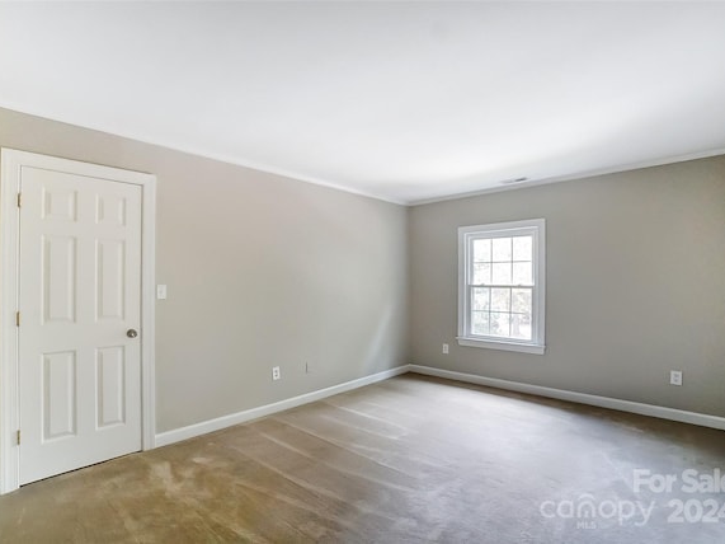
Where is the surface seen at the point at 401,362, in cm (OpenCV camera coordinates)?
(55, 127, 553)

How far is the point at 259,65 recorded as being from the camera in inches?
81.0

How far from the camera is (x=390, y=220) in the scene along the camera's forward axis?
5.41m

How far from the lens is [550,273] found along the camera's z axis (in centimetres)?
442

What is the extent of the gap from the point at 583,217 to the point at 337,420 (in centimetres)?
327

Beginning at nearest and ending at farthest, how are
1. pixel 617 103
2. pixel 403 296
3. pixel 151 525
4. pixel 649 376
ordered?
pixel 151 525, pixel 617 103, pixel 649 376, pixel 403 296

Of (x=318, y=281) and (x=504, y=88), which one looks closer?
(x=504, y=88)

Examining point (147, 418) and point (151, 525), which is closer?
point (151, 525)

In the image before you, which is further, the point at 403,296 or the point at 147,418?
the point at 403,296

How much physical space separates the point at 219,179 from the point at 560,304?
374 centimetres

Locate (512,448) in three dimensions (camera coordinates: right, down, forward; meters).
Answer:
(1.17, 1.37, 3.09)

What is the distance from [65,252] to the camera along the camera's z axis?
2660mm

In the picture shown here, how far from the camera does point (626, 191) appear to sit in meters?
3.94

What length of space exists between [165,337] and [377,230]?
292 cm

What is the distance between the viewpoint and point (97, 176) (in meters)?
2.78

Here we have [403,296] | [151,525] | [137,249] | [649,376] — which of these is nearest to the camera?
[151,525]

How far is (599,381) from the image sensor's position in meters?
4.09

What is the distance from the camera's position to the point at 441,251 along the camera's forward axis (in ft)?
17.6

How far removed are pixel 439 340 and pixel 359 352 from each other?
1.18 metres

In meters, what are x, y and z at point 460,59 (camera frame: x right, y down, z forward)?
(0.49, -1.07, 1.99)

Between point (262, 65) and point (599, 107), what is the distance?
2.12 metres

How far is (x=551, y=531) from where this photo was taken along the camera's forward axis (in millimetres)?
2082

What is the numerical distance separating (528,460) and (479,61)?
8.72 ft
